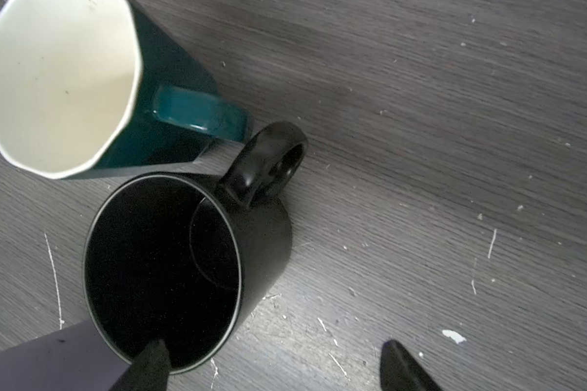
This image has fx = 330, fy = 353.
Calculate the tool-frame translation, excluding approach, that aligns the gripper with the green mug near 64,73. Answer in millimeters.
left: 115, up: 52
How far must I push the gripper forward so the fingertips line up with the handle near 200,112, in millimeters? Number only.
69
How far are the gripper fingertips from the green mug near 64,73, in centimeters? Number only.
17.0
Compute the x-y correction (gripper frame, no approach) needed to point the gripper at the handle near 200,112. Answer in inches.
left: 1.3, up: 1.8
